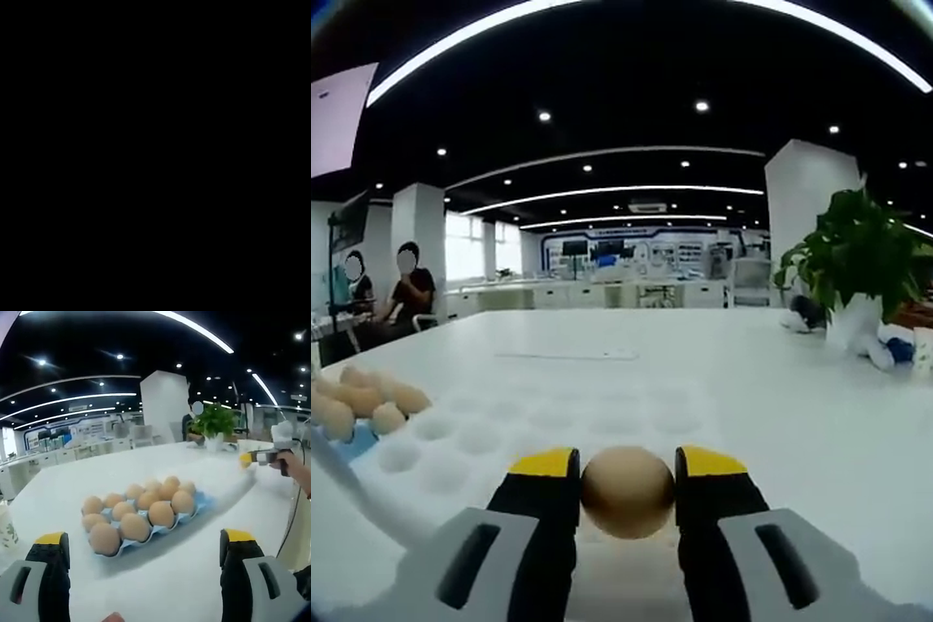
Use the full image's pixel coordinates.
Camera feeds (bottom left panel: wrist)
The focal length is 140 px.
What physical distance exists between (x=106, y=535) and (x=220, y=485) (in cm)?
34.2

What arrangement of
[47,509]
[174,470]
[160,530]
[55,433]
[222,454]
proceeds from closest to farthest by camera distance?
[160,530]
[47,509]
[174,470]
[222,454]
[55,433]

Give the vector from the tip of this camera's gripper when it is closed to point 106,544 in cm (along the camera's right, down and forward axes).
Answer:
(-4.5, 4.6, 2.2)

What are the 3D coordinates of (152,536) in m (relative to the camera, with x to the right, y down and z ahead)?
(-0.003, 0.117, 0.209)

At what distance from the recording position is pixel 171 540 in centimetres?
19.9

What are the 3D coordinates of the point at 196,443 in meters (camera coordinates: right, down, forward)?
(0.333, -0.184, 1.065)

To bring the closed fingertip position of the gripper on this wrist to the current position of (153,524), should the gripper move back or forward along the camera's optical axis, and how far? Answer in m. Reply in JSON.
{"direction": "forward", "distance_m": 0.071}

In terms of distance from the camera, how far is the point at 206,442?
1002 millimetres

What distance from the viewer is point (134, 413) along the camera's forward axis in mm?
5597

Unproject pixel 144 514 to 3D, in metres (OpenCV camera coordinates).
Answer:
(-0.017, 0.077, 0.212)

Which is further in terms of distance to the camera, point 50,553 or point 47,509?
point 47,509

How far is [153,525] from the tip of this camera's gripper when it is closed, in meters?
0.08

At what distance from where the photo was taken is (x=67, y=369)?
2340 mm

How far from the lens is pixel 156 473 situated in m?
0.53

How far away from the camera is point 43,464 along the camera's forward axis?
6.510 ft

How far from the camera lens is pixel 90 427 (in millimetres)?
5040

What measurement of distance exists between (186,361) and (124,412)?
3440 mm

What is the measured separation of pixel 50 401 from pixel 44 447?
1909 millimetres

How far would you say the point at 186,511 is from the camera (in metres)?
0.22

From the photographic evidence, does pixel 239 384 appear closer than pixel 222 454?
No

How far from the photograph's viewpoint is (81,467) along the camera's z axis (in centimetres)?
73.4

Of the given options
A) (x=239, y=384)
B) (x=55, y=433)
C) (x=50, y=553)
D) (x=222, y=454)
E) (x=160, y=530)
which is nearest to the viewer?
(x=50, y=553)

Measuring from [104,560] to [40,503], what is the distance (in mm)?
330

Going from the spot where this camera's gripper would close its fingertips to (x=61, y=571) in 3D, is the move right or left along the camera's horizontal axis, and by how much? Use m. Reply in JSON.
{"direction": "left", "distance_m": 0.039}

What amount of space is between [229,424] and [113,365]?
11.974ft

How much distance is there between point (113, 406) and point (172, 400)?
2897 mm

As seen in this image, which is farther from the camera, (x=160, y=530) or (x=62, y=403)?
(x=62, y=403)
